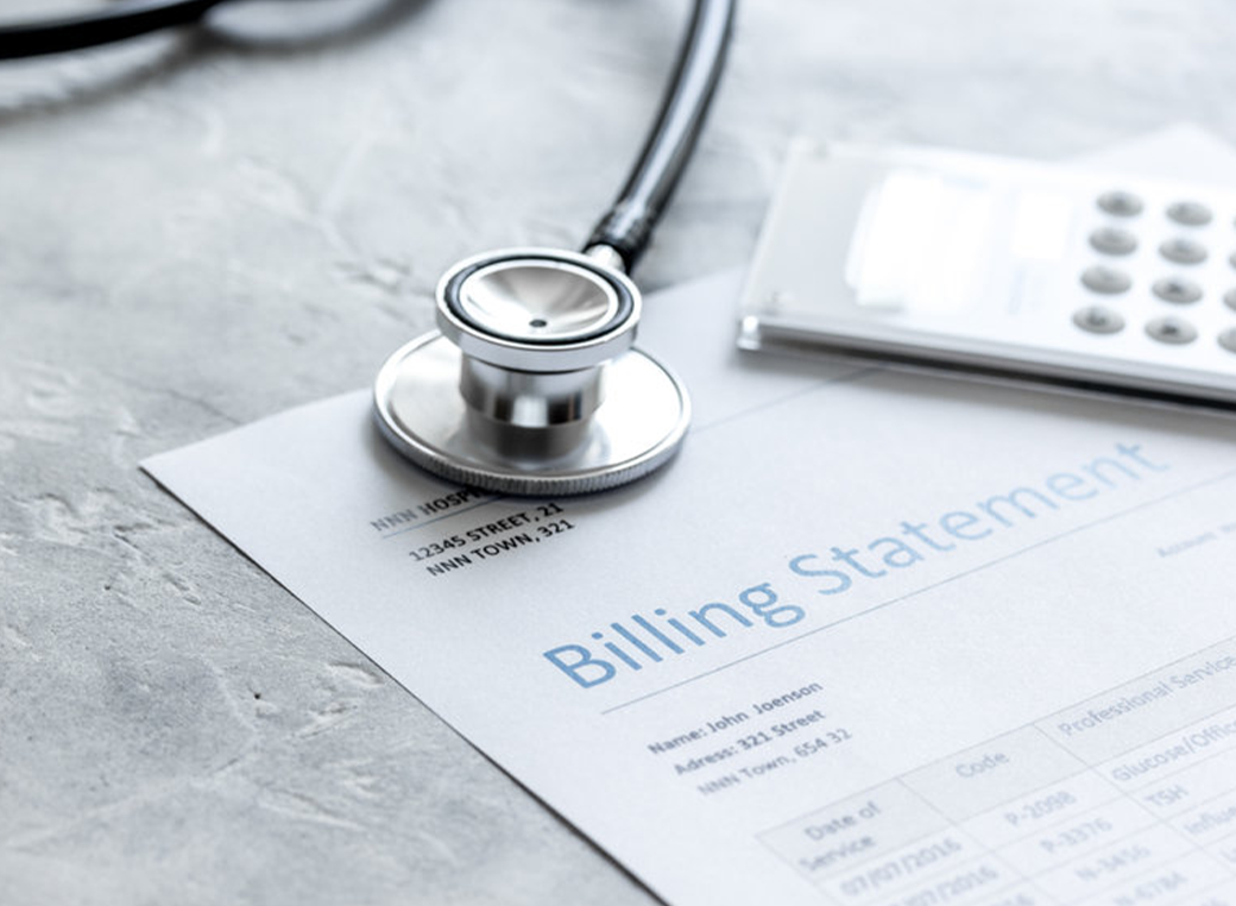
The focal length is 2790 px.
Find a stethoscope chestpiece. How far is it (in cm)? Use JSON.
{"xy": [533, 379], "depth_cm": 39.1}
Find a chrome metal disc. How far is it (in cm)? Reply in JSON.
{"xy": [517, 460], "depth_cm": 39.4}
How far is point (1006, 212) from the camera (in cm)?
45.6
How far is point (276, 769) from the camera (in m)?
0.345
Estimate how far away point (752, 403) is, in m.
0.417
